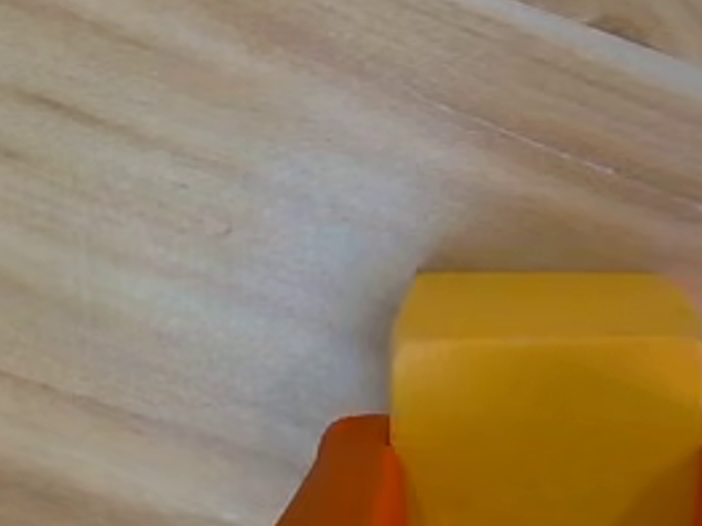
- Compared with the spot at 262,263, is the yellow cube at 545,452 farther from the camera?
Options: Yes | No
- No
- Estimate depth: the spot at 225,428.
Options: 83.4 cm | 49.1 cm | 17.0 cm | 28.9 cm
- 17.0 cm
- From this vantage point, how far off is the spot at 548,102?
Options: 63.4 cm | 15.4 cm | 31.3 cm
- 15.4 cm
